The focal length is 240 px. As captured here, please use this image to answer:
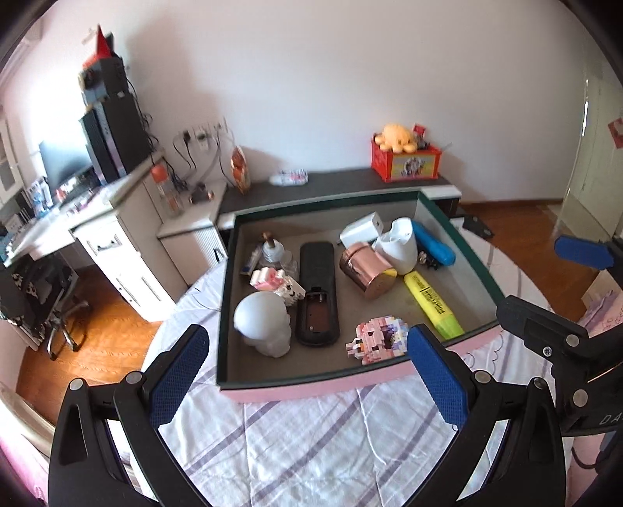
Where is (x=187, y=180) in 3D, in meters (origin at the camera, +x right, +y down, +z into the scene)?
(-0.644, -0.416, 1.148)

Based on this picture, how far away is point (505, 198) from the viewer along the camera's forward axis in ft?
4.910

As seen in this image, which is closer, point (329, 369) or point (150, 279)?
point (329, 369)

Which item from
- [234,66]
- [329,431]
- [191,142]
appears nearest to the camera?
[329,431]

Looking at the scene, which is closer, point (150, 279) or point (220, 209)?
point (150, 279)

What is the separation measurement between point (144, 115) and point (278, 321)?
1.303 m

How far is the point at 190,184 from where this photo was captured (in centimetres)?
117.1

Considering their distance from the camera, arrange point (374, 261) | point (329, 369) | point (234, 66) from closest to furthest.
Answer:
point (329, 369)
point (374, 261)
point (234, 66)

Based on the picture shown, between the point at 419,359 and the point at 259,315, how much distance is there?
0.137m

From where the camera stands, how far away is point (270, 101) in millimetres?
964

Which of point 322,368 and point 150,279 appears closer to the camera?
point 322,368

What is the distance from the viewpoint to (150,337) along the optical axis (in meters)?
1.046

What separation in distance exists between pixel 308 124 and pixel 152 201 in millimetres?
833

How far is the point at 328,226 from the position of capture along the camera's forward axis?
35.5cm

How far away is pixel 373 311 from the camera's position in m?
0.253

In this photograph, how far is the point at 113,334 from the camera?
105.6 centimetres

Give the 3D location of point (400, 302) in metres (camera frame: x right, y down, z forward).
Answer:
(0.108, 0.052, 0.256)

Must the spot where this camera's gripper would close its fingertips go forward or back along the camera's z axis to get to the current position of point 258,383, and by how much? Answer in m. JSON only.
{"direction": "forward", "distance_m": 0.030}

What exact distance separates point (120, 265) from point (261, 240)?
885 millimetres

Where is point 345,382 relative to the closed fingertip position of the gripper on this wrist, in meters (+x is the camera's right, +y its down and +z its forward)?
(0.032, 0.067, 0.043)

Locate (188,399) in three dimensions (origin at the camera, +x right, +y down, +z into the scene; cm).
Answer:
(-12.2, 14.7, 19.4)

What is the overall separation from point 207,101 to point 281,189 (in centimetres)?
59.0

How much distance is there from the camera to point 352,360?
0.705 feet

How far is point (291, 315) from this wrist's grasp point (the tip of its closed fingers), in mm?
129

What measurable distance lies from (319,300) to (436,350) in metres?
0.181

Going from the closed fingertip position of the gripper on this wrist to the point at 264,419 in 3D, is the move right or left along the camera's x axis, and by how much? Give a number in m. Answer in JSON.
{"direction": "left", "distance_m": 0.038}

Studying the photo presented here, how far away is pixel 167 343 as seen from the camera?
0.244 meters
